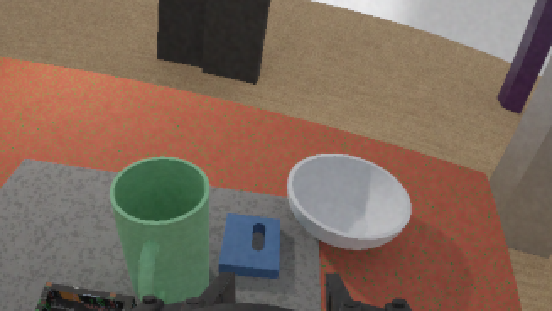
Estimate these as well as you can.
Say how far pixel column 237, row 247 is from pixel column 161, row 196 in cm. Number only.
9

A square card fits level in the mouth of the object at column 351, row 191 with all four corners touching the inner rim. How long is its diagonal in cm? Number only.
12

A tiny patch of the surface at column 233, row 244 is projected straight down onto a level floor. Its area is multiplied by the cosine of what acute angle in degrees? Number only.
0

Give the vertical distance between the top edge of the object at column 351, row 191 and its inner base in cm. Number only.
4

